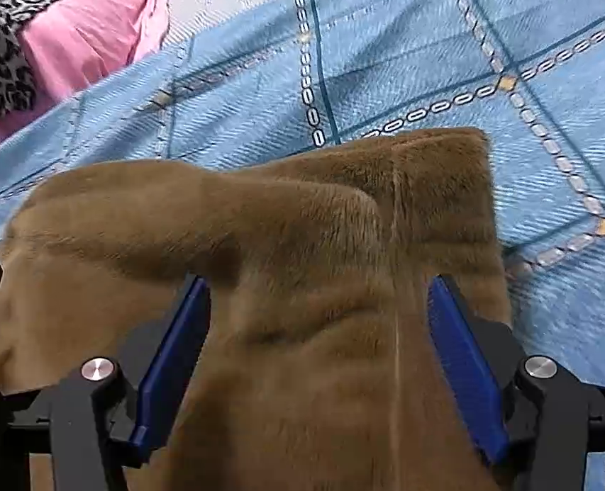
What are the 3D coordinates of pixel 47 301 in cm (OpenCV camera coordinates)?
(-11.6, 3.0, 17.4)

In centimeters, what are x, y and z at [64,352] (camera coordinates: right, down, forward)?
(-9.6, 4.7, 15.7)

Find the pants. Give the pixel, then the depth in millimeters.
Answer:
(292, 249), 143 millimeters

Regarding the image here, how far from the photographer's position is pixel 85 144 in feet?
1.188

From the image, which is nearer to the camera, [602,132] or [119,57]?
[602,132]

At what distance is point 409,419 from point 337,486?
0.025 meters

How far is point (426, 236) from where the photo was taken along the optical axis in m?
0.134

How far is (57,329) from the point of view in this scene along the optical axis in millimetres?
164

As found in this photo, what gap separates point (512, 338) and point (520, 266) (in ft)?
0.339

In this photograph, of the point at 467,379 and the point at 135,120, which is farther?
the point at 135,120

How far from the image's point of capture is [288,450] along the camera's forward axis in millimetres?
108

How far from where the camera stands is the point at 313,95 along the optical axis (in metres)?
0.285

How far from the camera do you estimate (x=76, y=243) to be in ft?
0.611

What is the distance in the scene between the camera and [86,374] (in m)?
0.075

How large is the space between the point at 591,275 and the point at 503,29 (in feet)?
0.620

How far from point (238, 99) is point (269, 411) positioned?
0.842ft

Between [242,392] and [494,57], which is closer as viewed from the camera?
[242,392]

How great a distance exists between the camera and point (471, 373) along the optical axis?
0.084 m
